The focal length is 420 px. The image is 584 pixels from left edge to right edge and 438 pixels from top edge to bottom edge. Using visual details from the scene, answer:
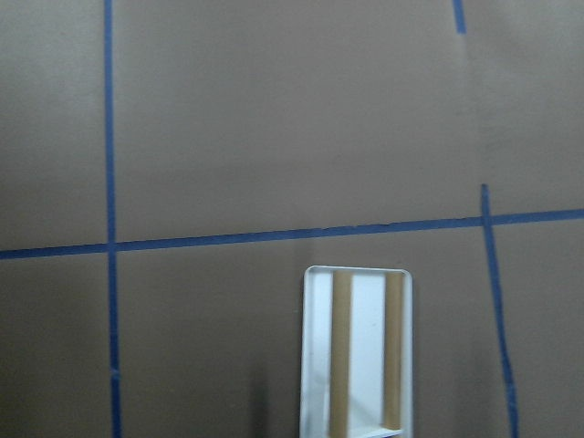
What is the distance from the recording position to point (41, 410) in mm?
459

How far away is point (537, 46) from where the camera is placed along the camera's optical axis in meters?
0.450

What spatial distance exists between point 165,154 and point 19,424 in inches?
13.23

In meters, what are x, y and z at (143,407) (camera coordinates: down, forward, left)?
(0.197, 0.448, 0.157)

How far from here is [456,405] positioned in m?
0.417

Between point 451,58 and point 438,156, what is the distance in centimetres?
10.9

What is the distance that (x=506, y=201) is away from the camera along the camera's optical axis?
1.426ft

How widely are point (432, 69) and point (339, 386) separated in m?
0.347

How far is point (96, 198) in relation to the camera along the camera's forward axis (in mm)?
481

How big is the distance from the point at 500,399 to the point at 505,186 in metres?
0.211

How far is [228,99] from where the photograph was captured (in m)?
0.479

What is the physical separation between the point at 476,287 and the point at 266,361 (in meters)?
0.227

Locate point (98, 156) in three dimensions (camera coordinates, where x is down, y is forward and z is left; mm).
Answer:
(-75, 487, 223)

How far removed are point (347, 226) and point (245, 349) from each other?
16.7 centimetres

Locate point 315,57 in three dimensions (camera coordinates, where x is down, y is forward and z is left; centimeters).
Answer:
(-18.3, 47.4, -2.5)

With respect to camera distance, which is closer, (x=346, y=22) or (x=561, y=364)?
(x=561, y=364)

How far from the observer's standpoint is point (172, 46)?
1.620ft

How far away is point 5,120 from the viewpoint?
504mm

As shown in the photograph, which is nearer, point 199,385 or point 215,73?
point 199,385

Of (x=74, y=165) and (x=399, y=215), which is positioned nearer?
(x=399, y=215)

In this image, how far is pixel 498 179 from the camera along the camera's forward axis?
438 millimetres
